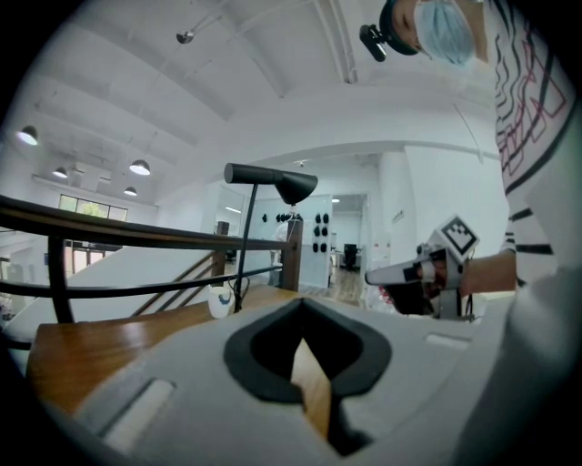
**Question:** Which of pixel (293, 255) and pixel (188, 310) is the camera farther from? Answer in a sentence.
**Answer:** Given pixel (293, 255) and pixel (188, 310), the farther one from the lens is pixel (293, 255).

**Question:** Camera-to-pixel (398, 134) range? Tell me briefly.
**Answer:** In camera coordinates, pixel (398, 134) has a depth of 1.16 m.

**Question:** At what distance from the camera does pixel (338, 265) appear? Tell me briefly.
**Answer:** Looking through the camera, pixel (338, 265) is about 5.89 m away.

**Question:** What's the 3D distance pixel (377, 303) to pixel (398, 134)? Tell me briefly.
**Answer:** The straight-line distance between pixel (377, 303) and pixel (398, 134) is 2.05 m.

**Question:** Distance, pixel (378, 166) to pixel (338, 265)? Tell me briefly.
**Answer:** Straight-line distance, pixel (378, 166) to pixel (338, 265): 4.32 m.

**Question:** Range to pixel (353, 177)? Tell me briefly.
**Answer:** The camera depth at pixel (353, 177) is 3.32 m.

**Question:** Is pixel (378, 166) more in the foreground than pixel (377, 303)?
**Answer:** no

